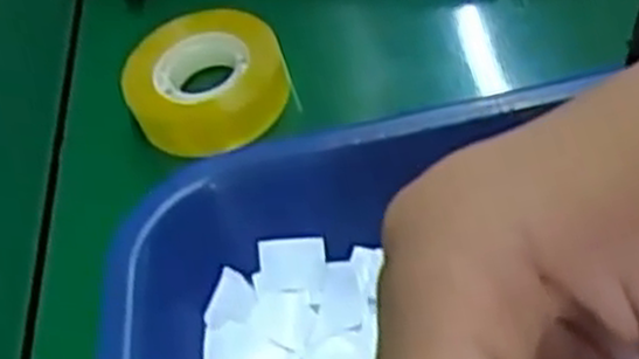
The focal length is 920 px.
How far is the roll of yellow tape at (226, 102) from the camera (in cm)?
33.9
